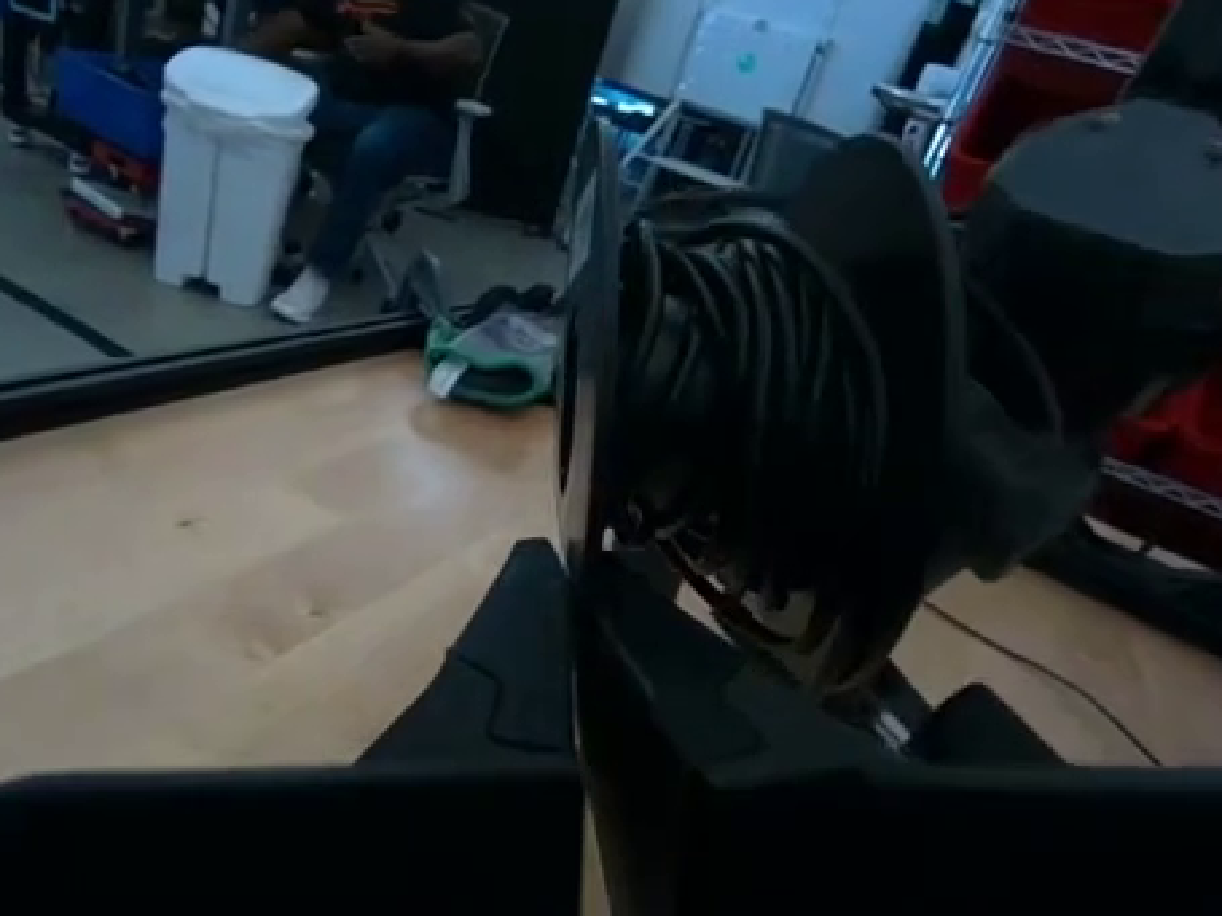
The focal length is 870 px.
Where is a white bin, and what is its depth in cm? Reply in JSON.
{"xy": [240, 100], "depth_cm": 251.2}
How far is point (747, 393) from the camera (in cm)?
11.2
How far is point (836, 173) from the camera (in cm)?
12.6
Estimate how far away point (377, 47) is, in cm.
280.4
